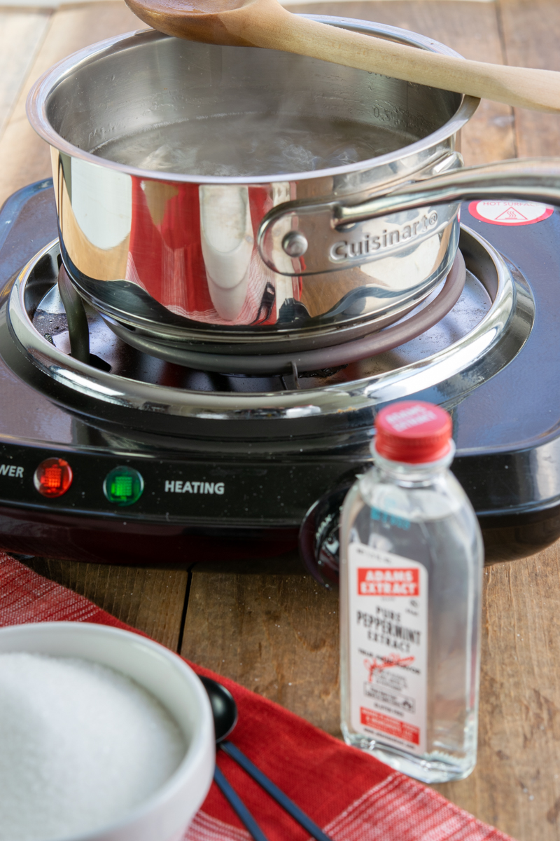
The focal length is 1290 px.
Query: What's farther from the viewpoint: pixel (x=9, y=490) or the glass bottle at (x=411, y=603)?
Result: pixel (x=9, y=490)
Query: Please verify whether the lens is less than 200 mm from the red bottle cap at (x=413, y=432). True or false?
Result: False
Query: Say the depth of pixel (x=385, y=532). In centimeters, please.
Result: 41.0
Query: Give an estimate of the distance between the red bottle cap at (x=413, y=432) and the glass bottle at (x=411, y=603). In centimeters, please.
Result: 6.0
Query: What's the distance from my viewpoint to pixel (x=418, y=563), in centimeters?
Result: 40.4
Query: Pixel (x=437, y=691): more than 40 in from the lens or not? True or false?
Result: False
